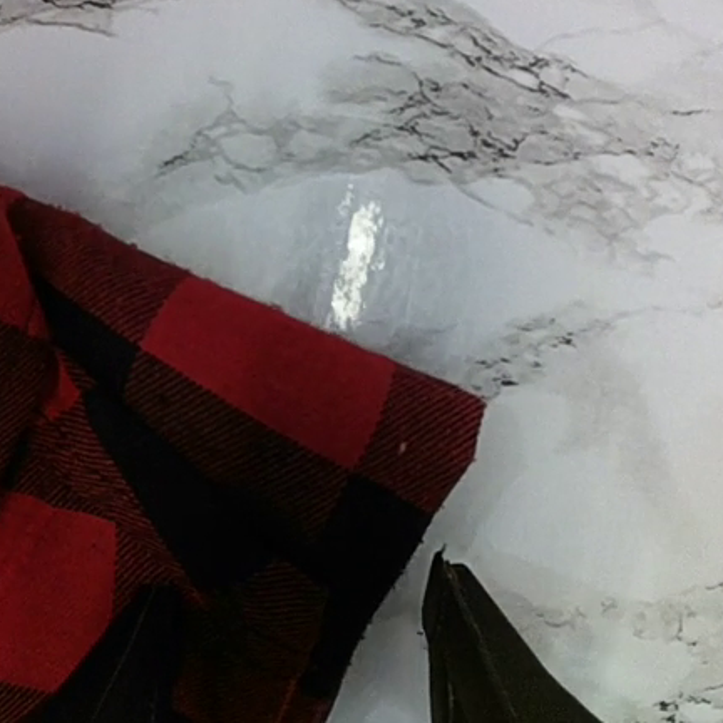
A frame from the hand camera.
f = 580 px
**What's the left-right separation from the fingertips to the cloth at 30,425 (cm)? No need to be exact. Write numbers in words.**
Left: five centimetres

